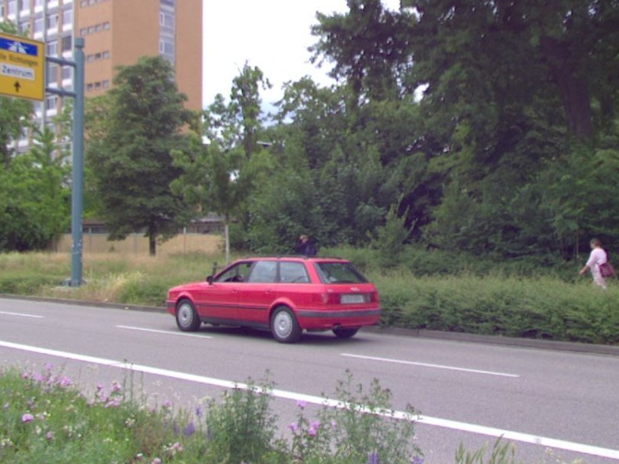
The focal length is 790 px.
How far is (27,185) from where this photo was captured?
4709 centimetres

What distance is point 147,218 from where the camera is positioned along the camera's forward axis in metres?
40.4

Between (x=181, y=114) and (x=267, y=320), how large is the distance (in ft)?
103

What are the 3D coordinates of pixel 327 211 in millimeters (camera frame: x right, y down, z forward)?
(711, -759, 30322)

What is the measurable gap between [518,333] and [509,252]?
25.2 feet

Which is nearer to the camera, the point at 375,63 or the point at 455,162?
the point at 375,63

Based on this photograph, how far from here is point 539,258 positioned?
66.3ft

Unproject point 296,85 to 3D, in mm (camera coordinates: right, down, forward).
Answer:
(-586, -6745, 37429)

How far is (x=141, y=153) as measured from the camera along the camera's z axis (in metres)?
40.1

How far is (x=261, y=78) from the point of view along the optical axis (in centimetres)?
4518

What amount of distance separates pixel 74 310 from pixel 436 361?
1307cm

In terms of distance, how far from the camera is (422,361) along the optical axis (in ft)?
36.5

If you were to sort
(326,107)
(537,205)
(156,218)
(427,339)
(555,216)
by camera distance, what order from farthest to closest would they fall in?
(156,218), (326,107), (537,205), (555,216), (427,339)

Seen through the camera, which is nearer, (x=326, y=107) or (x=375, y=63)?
(x=375, y=63)

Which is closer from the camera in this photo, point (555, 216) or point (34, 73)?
point (555, 216)

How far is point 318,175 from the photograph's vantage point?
31512 mm

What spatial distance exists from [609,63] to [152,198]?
77.7 feet

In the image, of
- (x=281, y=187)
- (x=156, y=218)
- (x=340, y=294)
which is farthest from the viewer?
(x=156, y=218)

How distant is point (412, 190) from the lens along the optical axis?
112 ft

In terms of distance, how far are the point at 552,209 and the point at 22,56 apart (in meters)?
15.5

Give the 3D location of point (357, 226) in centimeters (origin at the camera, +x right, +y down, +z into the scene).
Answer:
(191, -21, 3108)

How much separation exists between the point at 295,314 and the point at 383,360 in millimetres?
2116

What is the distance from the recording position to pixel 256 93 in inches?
1788
